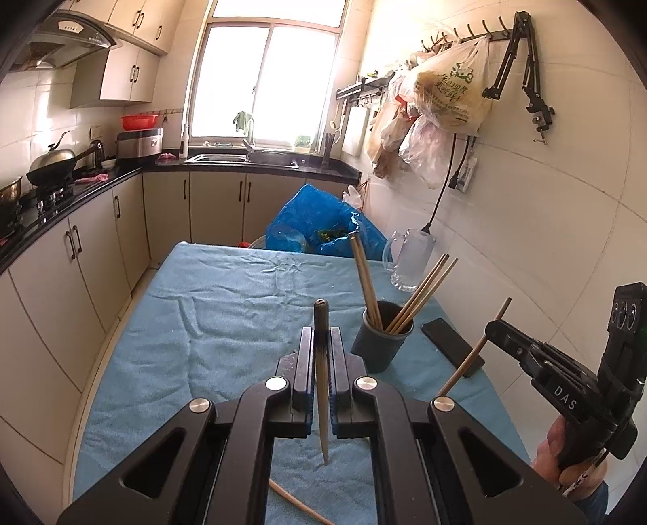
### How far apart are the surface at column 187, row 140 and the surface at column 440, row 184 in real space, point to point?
~1.68 m

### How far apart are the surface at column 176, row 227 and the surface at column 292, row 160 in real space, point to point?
~0.91 m

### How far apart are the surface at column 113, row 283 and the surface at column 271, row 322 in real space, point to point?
~1.22 m

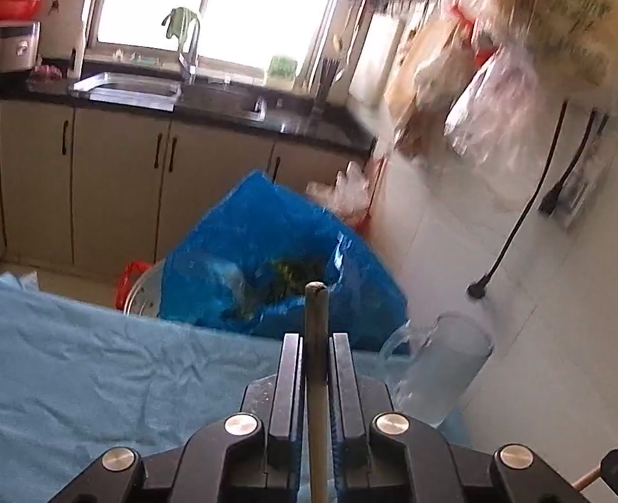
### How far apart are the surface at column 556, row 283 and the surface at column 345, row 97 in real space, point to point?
~1.44 m

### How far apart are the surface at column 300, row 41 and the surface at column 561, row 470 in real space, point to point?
~1.89 m

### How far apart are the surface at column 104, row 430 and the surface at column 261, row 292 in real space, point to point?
~0.47 m

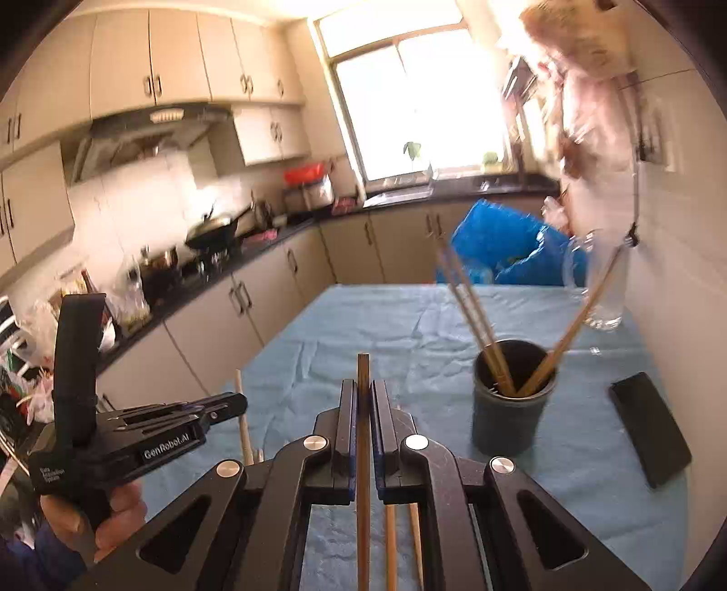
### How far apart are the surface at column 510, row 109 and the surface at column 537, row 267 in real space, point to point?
~1.50 m

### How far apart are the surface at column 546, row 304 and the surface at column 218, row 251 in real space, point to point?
~1.42 m

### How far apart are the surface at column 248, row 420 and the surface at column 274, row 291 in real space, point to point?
~1.09 m

